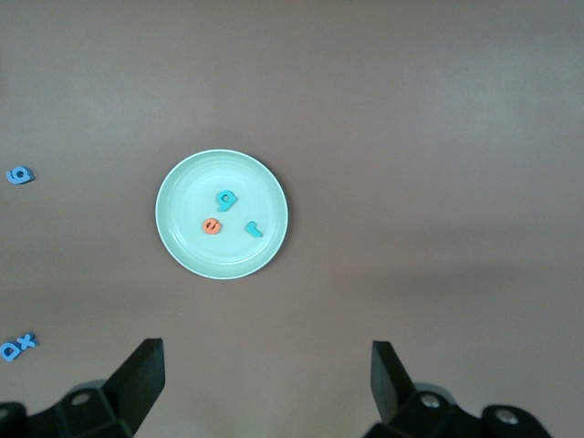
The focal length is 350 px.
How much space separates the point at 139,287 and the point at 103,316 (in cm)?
8.3

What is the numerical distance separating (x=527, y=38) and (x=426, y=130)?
0.190m

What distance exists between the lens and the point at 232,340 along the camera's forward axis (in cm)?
59.4

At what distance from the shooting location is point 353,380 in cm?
60.5

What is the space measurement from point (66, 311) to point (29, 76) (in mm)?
374

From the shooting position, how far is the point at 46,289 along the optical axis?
1.905 feet

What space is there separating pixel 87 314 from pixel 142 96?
370 mm

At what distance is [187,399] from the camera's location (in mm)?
616

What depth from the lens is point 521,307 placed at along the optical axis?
1.898 feet

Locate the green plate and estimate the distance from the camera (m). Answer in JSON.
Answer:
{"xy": [182, 245], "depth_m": 0.552}

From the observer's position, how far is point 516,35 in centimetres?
50.6

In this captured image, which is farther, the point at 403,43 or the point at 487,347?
the point at 487,347

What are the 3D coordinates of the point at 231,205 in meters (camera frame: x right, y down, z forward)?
(-0.097, -0.023, 0.546)

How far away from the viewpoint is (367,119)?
1.734 ft

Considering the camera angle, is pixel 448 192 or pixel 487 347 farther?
pixel 487 347

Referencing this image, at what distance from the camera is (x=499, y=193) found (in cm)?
54.7

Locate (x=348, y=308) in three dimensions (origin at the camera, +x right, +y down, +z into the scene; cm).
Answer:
(8.9, 14.6, 58.2)

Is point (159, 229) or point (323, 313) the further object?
point (323, 313)
